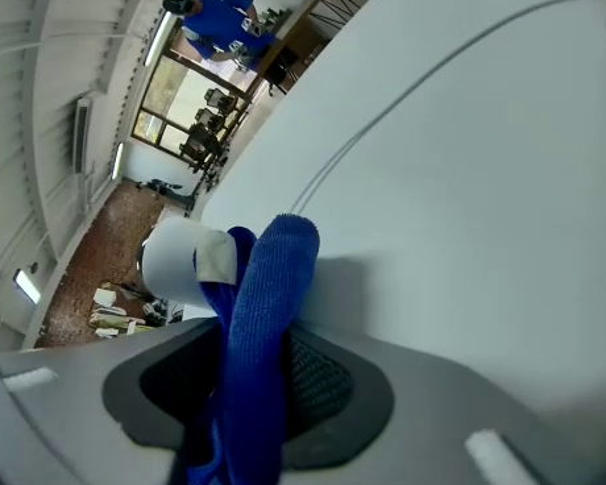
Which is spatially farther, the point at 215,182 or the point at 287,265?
the point at 215,182

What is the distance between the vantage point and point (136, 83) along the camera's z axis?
2.57 m

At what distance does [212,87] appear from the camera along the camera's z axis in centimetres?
351.7

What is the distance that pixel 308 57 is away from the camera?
1.86 metres

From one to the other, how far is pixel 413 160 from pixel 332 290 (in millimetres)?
92

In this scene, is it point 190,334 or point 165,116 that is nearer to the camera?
point 190,334

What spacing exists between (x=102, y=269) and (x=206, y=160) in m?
3.60

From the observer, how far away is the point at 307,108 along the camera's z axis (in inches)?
9.33

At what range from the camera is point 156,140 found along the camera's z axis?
3.90 m

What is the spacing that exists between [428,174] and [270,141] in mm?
263

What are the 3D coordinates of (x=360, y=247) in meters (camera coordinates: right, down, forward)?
(0.035, 0.003, 0.123)

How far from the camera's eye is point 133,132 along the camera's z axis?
138.12 inches

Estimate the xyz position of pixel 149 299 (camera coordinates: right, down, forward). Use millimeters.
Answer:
(-3128, 1306, 3350)

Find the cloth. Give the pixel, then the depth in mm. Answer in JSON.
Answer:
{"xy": [262, 339], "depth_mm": 84}

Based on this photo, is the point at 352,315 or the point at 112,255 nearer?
the point at 352,315

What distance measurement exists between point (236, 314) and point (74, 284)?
5.10m

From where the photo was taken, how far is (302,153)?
20.9 cm

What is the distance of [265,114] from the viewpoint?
2925 millimetres
